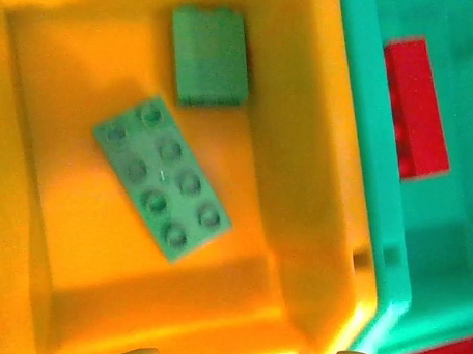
To grasp the smooth green block, the gripper must open about 1.2 inches.
Weighing the glossy yellow bin against the studded green plate for camera distance, the nearer is the glossy yellow bin.
